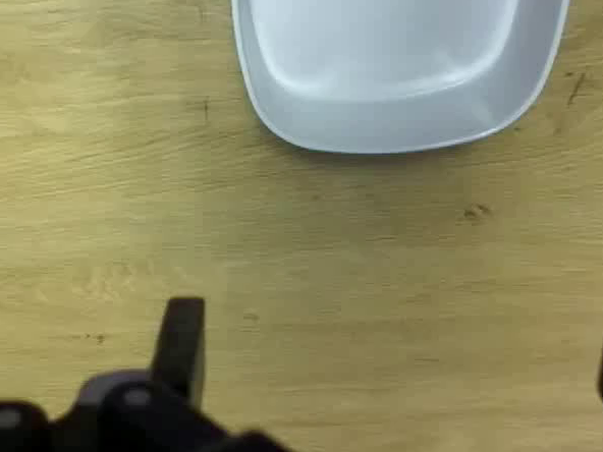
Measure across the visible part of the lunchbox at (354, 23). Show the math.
Real size ≈ 18.4 cm
Edges: (233, 23), (563, 23)
Size in the image = 563 - 233 = 330 px
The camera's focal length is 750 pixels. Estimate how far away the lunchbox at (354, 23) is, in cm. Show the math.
Depth = focal length × real size / size in the image = 750 × 18.4 / 330 = 41.8 cm
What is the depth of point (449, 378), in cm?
62.1
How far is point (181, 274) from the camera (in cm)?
56.5
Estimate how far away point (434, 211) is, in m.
0.53
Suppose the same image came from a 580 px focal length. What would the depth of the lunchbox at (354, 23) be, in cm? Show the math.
Depth = focal length × real size / size in the image = 580 × 18.4 / 330 = 32.3 cm
